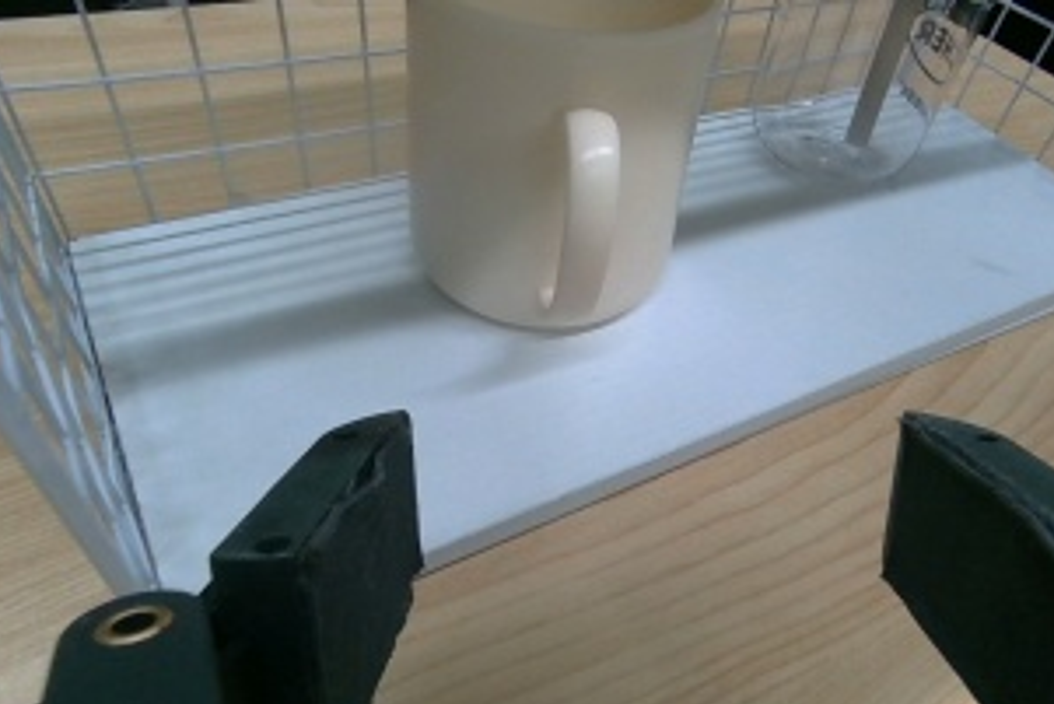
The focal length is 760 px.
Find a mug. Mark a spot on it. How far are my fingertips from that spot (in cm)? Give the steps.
Where the fingertips would meet: at (642, 471), depth ~ 11.4 cm
Mug: at (555, 82), depth ~ 17.4 cm
Ahead = object depth - fingertip depth = 17.4 - 11.4 = 6.0 cm
Right of the fingertips ~ -1.5 cm
Down from the fingertips ~ -8.5 cm
Straight-line distance = sqrt(ahead**2 + right**2 + down**2) = sqrt(6.0**2 + (-1.5)**2 + (-8.5)**2) = 10.5 cm
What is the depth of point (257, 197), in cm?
28.5
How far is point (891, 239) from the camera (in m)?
0.295
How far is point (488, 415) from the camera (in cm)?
21.3
